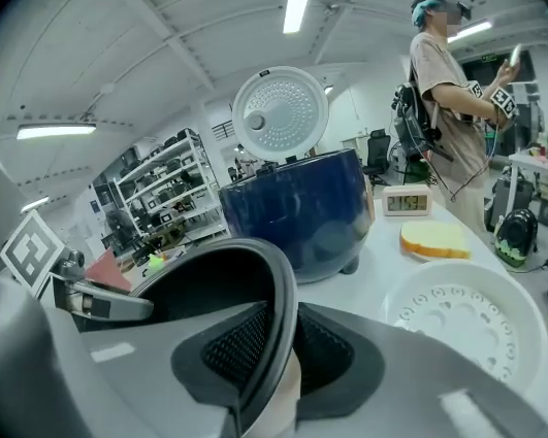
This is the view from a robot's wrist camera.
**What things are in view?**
A dark blue cooker with its lid open, a small digital clock, a bread slice, a white perforated tray, a dark rounded container at the gripper, shelves and a person.

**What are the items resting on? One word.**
Table

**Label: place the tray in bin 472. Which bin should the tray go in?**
Bin 472

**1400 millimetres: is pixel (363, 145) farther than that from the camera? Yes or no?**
yes

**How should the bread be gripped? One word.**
Gently

